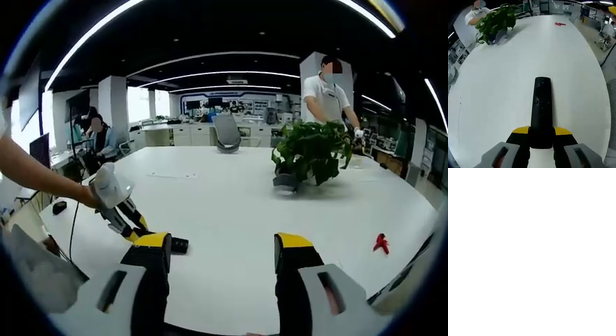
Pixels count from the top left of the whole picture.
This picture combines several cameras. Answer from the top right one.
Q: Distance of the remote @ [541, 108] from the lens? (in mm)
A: 119 mm.
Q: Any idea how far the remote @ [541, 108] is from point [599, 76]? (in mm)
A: 199 mm.
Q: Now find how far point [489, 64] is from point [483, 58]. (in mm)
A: 109 mm.
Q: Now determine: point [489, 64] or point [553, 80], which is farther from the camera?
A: Point [489, 64].
